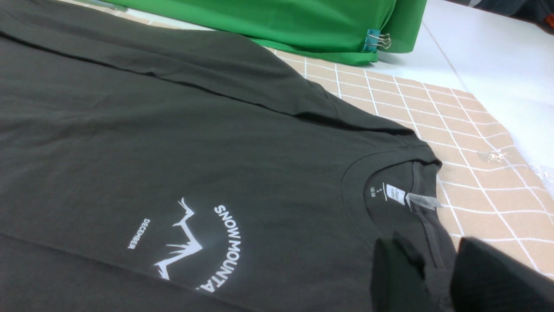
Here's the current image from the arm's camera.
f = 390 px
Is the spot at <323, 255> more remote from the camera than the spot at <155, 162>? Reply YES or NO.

NO.

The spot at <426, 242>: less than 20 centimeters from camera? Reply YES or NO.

NO.

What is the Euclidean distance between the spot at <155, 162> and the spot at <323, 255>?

16.8 centimeters.

